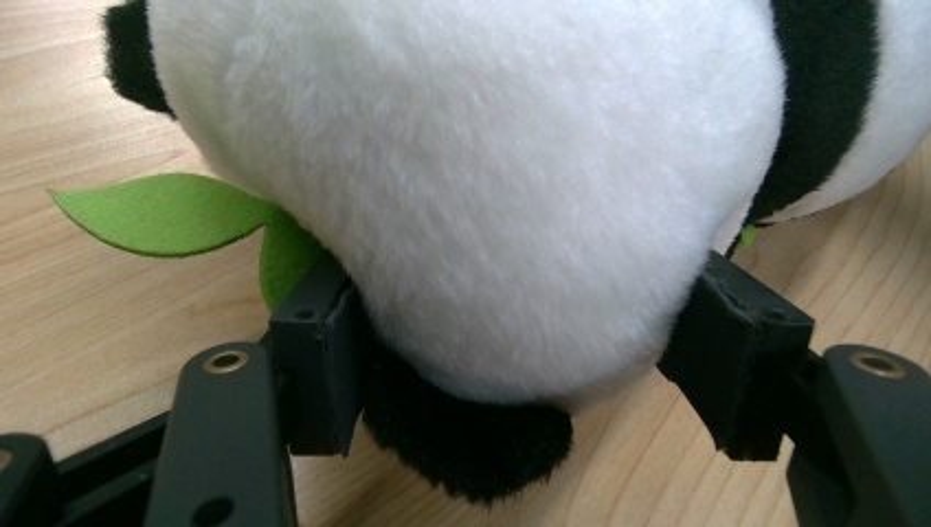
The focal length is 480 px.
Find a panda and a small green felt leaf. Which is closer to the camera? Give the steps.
Panda: pixel (521, 148), depth ≈ 6.3 cm
Small green felt leaf: pixel (146, 222), depth ≈ 12.7 cm
Comparison: 6.3 < 12.7
Answer: panda
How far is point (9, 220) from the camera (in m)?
0.13
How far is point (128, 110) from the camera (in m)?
0.16
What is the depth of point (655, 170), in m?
0.07
